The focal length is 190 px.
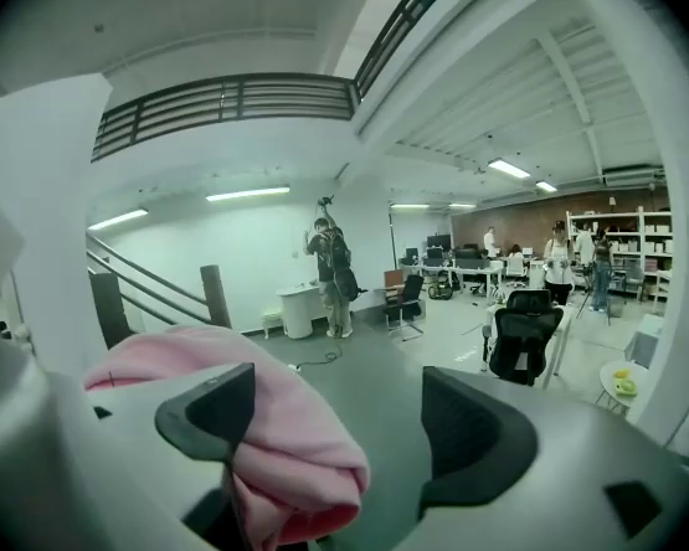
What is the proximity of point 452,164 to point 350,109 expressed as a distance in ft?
5.944

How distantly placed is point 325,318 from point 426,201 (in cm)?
418.1

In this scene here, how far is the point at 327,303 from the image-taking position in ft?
8.753

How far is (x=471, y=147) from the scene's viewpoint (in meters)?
2.292

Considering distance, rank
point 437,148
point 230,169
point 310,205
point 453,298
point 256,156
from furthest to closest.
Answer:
1. point 453,298
2. point 310,205
3. point 437,148
4. point 230,169
5. point 256,156

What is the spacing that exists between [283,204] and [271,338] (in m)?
2.243

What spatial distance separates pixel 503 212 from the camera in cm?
482.3

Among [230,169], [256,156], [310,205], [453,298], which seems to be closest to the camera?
[256,156]

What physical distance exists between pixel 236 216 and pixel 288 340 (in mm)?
2169

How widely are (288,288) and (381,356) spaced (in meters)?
1.729

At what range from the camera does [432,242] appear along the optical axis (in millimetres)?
6122

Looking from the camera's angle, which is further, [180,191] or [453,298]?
[453,298]

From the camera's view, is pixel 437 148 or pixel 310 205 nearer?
pixel 437 148

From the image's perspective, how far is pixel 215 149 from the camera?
1.587 meters

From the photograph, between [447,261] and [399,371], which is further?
[447,261]

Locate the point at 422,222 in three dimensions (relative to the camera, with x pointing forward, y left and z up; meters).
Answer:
(6.372, -2.808, 1.888)

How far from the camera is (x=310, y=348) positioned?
2.502m

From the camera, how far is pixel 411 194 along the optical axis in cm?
471.7

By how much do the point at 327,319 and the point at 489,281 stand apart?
3651 millimetres

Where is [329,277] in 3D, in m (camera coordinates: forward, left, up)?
(2.597, 0.206, -0.026)

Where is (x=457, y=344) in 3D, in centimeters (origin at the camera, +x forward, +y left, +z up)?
(245.8, -166.6, -100.7)

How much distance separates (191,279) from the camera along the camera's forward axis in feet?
8.306

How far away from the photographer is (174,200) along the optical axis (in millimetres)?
2321
